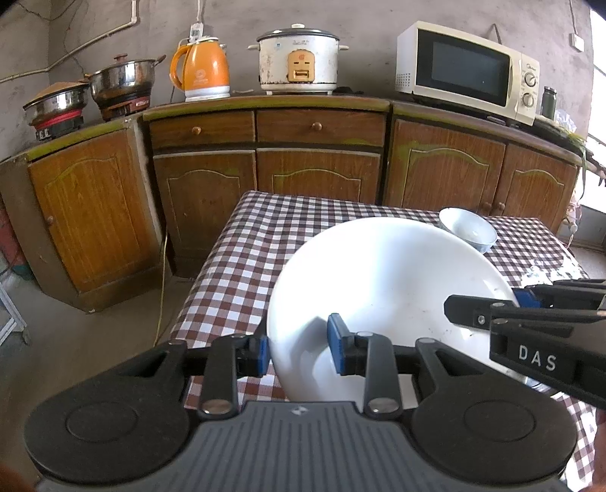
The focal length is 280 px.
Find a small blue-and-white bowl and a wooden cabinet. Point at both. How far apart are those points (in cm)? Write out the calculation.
Small blue-and-white bowl: pixel (470, 229), depth ≈ 52.0 cm
Wooden cabinet: pixel (318, 170), depth ≈ 80.0 cm
Gap across the image ≈ 36.3 cm
Depth gap = 80.0 - 52.0 = 28.0 cm
Total distance = √(gap across the image² + depth gap²) = √(36.3² + 28.0²) = 45.8 cm
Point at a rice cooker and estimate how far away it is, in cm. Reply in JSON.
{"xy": [299, 61], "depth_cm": 69.7}
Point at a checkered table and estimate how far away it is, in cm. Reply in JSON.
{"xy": [242, 257], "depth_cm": 47.7}
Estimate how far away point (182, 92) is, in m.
0.843
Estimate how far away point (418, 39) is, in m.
0.578
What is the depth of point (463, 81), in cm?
62.5
